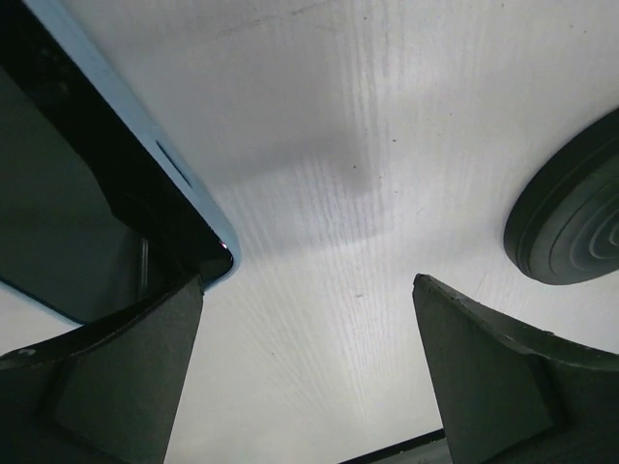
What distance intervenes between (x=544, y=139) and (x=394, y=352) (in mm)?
164

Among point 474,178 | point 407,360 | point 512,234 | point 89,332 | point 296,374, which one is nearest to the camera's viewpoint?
point 89,332

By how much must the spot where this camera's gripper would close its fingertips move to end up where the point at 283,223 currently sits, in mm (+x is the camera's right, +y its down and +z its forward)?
(-9, -23, 3)

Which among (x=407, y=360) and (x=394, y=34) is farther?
(x=407, y=360)

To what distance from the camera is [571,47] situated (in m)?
0.128

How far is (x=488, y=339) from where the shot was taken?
0.086 metres

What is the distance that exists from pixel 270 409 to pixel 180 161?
217 millimetres

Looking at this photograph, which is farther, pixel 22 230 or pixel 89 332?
pixel 22 230

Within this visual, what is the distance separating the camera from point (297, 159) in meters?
0.133

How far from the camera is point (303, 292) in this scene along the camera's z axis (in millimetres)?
188

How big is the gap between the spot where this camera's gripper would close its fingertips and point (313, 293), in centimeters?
4.2

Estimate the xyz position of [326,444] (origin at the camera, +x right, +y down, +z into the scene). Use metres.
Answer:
(0.015, 0.203, 0.372)

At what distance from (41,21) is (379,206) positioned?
12.1cm

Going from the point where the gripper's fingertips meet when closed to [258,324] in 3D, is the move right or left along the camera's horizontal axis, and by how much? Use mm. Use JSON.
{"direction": "left", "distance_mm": 26}

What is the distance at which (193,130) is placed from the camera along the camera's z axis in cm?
11.7

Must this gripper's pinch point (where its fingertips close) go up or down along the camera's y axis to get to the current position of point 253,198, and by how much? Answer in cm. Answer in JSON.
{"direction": "up", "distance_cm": 3.2}

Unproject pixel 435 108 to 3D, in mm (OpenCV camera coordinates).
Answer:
(43, -45, 132)

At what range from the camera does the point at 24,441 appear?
0.061 m

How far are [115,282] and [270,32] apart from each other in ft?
0.354

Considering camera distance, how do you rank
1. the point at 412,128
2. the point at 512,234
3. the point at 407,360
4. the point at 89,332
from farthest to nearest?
the point at 407,360
the point at 512,234
the point at 412,128
the point at 89,332

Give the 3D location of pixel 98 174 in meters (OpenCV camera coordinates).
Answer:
(-0.065, -0.019, 0.114)

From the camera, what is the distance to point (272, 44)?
10.5 cm

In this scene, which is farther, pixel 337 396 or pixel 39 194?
pixel 337 396

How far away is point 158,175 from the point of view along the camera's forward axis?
4.71 inches

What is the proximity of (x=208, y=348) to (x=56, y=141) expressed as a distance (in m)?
0.132

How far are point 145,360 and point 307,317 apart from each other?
4.48 inches

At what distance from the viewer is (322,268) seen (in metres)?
0.178
